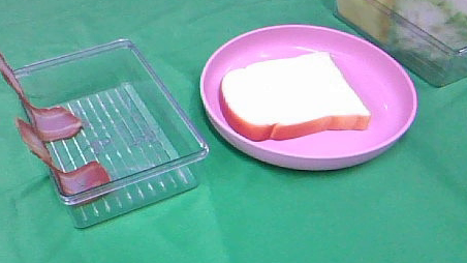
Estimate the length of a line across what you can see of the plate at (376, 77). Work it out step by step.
Real span ≈ 20.7 cm
Edge pixels: (201, 97), (415, 97)
Span in the image = 415 - 201 = 214 px
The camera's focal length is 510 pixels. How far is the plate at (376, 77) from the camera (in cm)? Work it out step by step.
Depth = focal length * real span / span in the image = 510 * 20.7 / 214 = 49.3 cm
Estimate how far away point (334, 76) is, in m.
0.526
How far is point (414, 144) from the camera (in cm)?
49.8
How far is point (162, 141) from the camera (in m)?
0.510
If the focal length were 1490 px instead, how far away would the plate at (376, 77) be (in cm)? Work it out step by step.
Depth = focal length * real span / span in the image = 1490 * 20.7 / 214 = 144.1 cm
